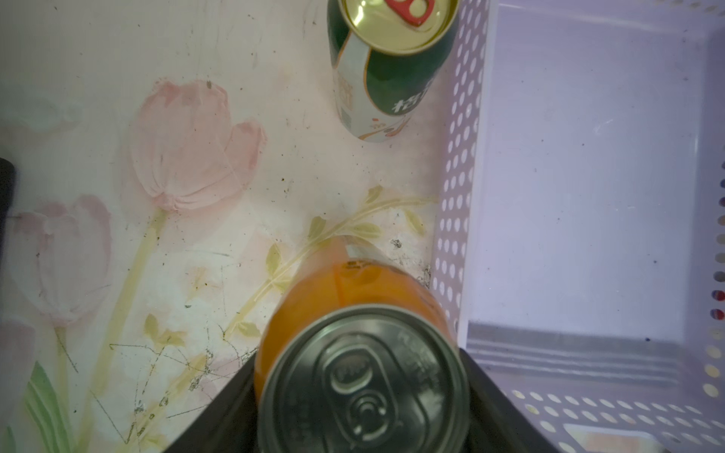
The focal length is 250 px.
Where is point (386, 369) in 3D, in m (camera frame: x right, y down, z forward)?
(0.008, 0.036, 0.066)

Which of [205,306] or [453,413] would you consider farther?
[205,306]

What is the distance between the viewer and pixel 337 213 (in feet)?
0.73

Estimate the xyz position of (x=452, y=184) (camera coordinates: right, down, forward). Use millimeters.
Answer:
(69, -25, 185)

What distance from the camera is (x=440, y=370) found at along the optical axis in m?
0.07

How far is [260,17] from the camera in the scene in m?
0.22

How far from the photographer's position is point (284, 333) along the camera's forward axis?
0.219 ft

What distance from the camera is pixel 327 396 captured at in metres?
0.07

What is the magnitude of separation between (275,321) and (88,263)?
0.812ft

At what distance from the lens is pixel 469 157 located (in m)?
0.15

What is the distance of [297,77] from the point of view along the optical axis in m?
0.22

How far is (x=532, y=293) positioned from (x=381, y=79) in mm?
216

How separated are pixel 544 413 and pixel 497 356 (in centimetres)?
4.6

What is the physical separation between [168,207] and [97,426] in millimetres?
181

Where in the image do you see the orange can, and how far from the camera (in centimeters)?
(352, 291), 7.0 centimeters

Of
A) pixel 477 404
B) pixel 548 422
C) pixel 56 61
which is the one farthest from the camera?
pixel 56 61

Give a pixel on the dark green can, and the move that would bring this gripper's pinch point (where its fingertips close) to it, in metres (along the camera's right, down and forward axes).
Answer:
(393, 67), offset (0.016, -0.116, 0.022)

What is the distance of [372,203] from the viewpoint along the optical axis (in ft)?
0.73

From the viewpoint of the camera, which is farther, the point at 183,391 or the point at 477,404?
the point at 183,391
